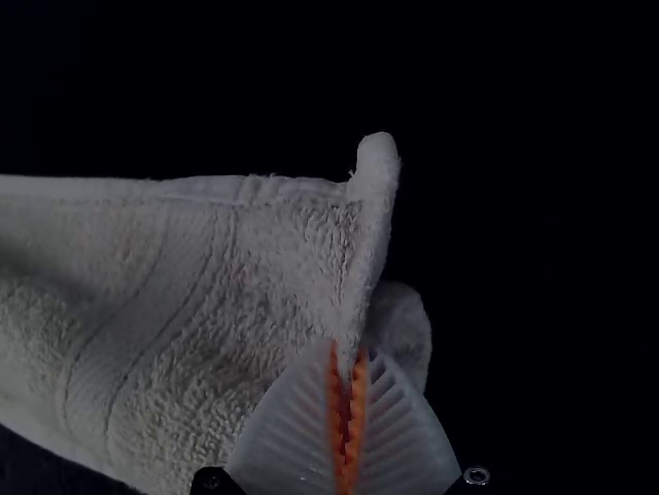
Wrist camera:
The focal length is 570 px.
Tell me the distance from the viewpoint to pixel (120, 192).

approx. 6.7 in

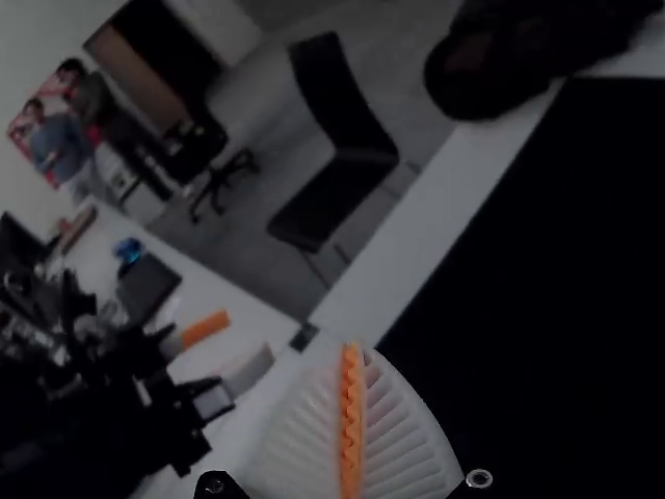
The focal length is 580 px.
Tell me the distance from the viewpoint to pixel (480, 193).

approx. 32.6 in

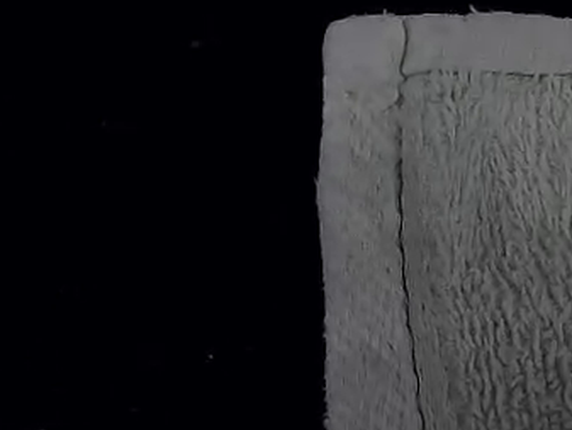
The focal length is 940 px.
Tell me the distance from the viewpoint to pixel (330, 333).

approx. 5.3 in

